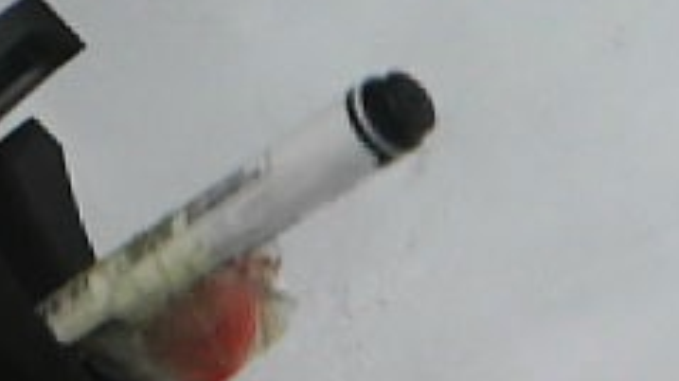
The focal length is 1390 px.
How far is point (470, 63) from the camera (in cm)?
45.1
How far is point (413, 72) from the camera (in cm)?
45.8
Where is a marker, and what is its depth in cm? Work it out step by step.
Location: (382, 120)
Endpoints: (220, 183), (260, 245)
Span in pixels = √((260 - 220)² + (245 - 183)²) = 74 px
True span ≈ 1.4 cm
Distance from the camera = focal length × true span / span in pixels = 1390 × 1.4 / 74 = 26.3 cm
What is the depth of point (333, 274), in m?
0.43
